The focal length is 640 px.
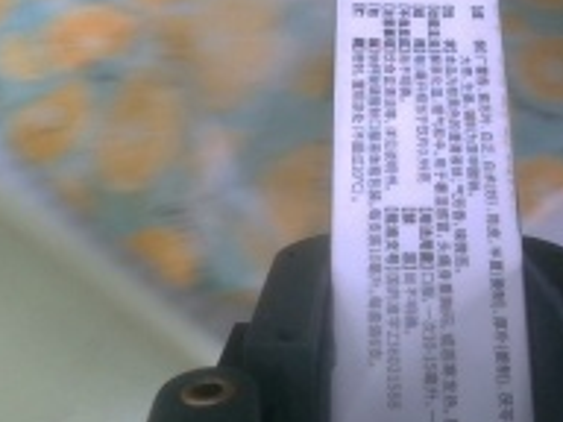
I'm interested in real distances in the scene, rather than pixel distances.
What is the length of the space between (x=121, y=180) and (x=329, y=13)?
0.147 meters

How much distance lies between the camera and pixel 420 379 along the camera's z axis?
8.3 centimetres

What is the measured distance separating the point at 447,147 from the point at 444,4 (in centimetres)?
3.1

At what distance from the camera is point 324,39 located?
13.92 inches

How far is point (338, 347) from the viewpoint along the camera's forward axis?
86 mm

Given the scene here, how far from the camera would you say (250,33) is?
1.166 ft

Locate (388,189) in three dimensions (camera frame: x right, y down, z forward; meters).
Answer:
(0.016, -0.003, 0.095)

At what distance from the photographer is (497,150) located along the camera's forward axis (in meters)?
0.095

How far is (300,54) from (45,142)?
5.35 inches

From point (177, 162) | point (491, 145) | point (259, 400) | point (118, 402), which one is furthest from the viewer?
point (177, 162)

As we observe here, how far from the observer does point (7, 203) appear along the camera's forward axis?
0.317 m

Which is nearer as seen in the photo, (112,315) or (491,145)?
(491,145)

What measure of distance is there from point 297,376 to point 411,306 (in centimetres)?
2.2

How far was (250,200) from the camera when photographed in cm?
31.4

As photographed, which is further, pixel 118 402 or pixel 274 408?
pixel 118 402

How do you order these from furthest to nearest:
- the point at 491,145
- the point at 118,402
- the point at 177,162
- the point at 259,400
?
1. the point at 177,162
2. the point at 118,402
3. the point at 491,145
4. the point at 259,400

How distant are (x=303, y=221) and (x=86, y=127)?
0.116m

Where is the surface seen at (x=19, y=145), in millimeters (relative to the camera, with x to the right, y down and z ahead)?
(-123, -31, 323)

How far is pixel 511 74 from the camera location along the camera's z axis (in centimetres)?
34.1

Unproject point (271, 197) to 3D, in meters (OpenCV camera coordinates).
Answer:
(-0.004, -0.006, 0.314)

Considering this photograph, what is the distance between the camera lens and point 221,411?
0.067m

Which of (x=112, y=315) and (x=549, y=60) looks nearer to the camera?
(x=112, y=315)

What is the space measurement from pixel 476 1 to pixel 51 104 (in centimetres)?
26.6
